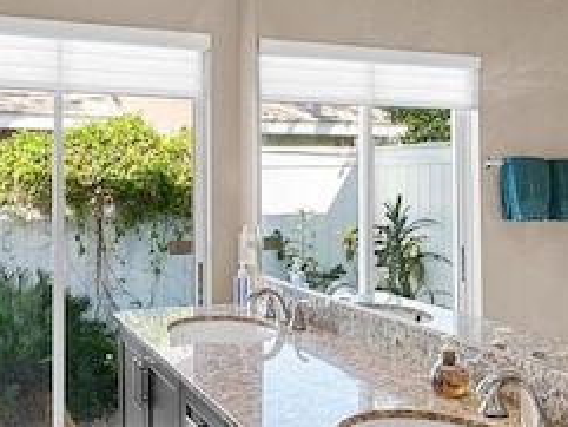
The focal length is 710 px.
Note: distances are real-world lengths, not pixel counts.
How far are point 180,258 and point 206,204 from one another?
0.87 feet

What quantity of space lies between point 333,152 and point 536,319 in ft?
3.14

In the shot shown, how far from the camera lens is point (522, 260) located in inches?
68.4

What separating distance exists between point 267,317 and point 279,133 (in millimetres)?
717

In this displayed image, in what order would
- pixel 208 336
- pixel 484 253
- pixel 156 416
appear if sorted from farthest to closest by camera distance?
pixel 208 336 > pixel 156 416 > pixel 484 253

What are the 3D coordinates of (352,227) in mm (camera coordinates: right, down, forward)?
(220, 43, 2365)

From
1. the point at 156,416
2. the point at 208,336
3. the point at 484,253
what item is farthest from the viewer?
the point at 208,336

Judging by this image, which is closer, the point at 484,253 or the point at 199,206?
the point at 484,253

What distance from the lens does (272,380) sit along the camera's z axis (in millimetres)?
1912

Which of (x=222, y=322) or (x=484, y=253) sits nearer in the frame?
(x=484, y=253)

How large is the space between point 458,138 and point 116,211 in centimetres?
164

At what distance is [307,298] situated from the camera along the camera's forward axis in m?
2.63

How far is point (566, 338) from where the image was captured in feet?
5.36

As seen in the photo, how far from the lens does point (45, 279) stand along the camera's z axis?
287 centimetres

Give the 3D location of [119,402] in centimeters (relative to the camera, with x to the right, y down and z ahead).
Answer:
(-69, 78, 295)

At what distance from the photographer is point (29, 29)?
271 centimetres

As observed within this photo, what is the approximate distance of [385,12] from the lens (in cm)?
214

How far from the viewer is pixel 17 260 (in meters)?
2.82

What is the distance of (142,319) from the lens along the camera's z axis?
106 inches

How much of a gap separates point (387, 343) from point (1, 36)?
6.13 feet

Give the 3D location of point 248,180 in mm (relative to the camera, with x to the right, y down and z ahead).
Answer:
(-157, -144, 2987)

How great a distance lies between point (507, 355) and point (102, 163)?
187 cm

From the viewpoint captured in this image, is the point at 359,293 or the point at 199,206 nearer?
the point at 359,293
